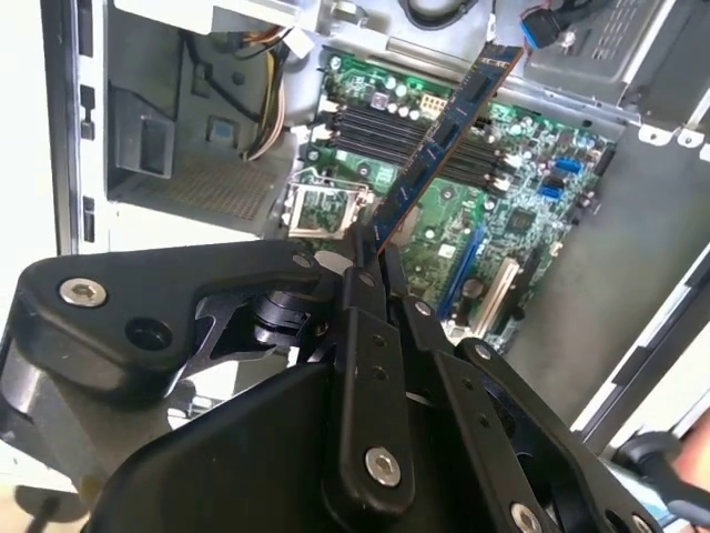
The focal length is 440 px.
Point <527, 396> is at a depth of 10.5 centimeters.
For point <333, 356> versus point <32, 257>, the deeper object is point <32, 257>.
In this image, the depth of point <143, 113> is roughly 21.1 centimeters.
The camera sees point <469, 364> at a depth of 9.9 centimeters.
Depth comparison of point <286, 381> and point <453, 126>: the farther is point <453, 126>.
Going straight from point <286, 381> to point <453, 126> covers 10.4 centimeters.
